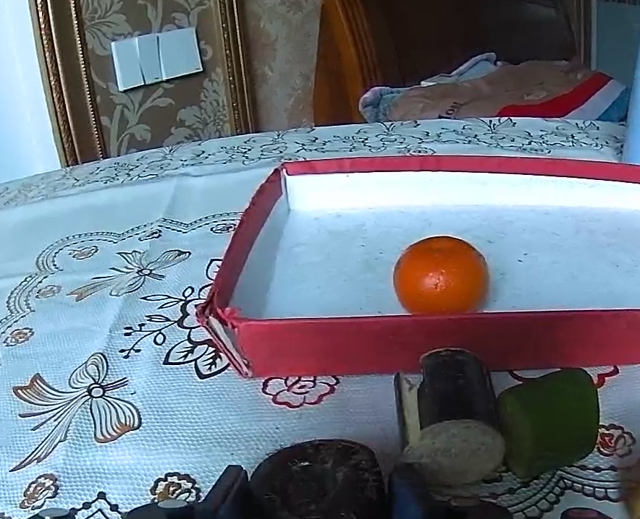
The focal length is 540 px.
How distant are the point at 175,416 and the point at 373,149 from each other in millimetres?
372

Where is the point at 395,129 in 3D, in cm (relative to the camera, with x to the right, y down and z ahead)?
(8.3, -14.7, 59.2)

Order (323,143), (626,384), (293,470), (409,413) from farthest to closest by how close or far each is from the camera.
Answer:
(323,143)
(626,384)
(409,413)
(293,470)

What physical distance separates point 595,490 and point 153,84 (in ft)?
3.03

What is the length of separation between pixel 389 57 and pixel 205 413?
1196mm

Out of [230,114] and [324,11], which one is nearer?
[230,114]

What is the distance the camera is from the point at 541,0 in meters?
2.10

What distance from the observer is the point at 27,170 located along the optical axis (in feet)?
2.58

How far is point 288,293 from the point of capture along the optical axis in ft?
0.90

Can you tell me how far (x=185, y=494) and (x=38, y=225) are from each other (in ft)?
1.10

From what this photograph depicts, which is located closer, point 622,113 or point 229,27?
point 229,27

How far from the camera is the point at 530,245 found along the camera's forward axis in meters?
0.31

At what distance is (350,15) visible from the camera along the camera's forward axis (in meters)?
1.13

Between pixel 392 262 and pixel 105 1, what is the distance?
76.1cm

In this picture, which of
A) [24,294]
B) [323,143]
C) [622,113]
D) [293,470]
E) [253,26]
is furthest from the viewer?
[622,113]

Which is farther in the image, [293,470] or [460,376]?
[460,376]

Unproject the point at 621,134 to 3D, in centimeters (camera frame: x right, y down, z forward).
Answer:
(36.9, -16.9, 58.9)

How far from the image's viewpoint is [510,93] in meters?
1.25

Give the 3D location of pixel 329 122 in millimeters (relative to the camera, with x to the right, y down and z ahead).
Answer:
(21, -323, 1248)

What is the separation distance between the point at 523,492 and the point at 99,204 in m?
0.41

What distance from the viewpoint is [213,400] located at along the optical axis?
0.21m

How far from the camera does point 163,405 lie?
20.4 cm

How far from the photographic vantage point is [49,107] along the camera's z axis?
0.76 m
